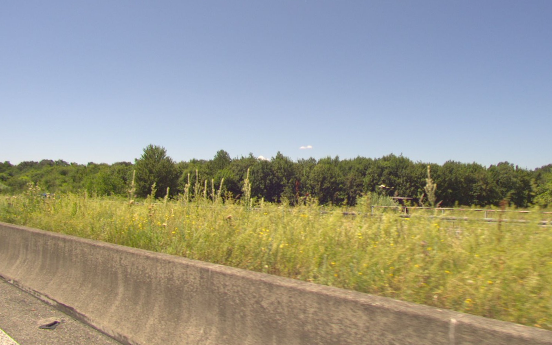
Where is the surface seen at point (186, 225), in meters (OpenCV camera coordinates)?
(-1.74, 1.01, 7.66)

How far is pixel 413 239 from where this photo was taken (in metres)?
3.44

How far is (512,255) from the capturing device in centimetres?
275

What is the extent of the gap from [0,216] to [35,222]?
2.43 m

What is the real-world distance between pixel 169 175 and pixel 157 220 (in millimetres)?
70940

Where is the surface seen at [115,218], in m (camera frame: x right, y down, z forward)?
(-2.96, 0.82, 7.24)

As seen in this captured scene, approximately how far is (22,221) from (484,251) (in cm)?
769

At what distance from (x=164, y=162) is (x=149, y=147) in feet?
19.4

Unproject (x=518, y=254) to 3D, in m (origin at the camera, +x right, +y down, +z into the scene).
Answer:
(1.71, 0.56, 2.72)

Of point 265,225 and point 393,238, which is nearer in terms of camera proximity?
point 393,238

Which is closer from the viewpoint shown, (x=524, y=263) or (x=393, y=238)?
(x=524, y=263)

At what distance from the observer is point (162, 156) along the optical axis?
77.9 meters

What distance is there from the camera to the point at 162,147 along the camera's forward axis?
78.7 meters

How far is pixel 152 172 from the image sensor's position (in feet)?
254

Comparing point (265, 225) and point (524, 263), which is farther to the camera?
point (265, 225)

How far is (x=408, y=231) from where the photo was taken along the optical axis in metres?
3.95

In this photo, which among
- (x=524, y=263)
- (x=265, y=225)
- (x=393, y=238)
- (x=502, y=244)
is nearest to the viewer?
(x=524, y=263)

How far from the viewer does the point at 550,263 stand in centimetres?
290

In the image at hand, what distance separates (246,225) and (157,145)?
76.4 m

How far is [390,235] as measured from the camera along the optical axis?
4184 mm

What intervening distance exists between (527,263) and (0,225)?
8373 mm

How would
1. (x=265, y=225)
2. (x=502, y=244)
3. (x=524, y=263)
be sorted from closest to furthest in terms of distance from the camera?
(x=524, y=263) → (x=502, y=244) → (x=265, y=225)

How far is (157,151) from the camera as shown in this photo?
79.6m
